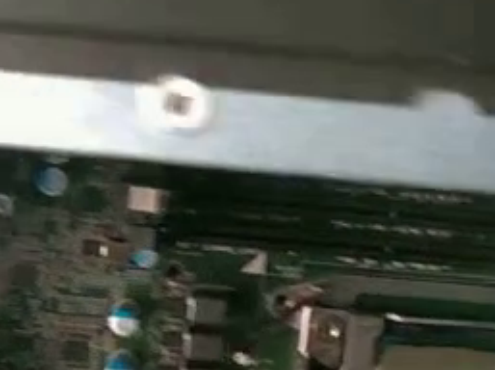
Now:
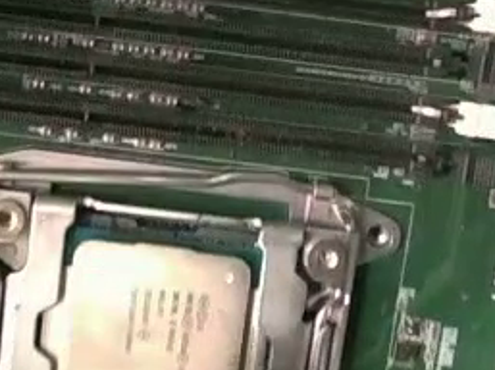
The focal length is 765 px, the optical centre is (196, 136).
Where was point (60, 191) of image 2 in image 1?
[366, 308]
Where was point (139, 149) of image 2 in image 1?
[422, 271]
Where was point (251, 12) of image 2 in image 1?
out of view
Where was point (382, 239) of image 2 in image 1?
out of view
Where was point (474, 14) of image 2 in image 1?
out of view
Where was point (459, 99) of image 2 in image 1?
out of view
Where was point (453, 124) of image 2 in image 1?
out of view
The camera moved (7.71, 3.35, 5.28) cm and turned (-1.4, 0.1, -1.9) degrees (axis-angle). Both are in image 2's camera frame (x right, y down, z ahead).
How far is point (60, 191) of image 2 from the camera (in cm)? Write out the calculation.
Same point in image 1: (366, 308)
Lens distortion: small
Corrected for the turn = (366, 308) rotated by (1.4, -0.1, 1.9) degrees = (358, 294)
Parallax in x = 358 - 60 = 298 px
Pixels from centre = 358 - 196 = 162 px
Depth = (focal length * move right - pixels from centre * move ahead) / parallax = (765 * 7.71 - 162 * 5.28) / 298 = (5898.15 - 855.36) / 298 = 5042.79 / 298 = 16.9 cm
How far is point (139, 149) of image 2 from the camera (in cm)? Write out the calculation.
Same point in image 1: (422, 271)
Lens distortion: small
Corrected for the turn = (422, 271) rotated by (1.4, -0.1, 1.9) degrees = (415, 259)
Parallax in x = 415 - 139 = 276 px
Pixels from centre = 415 - 196 = 219 px
Depth = (focal length * move right - pixels from centre * move ahead) / parallax = (765 * 7.71 - 219 * 5.28) / 276 = (5898.15 - 1156.32) / 276 = 4741.83 / 276 = 17.2 cm
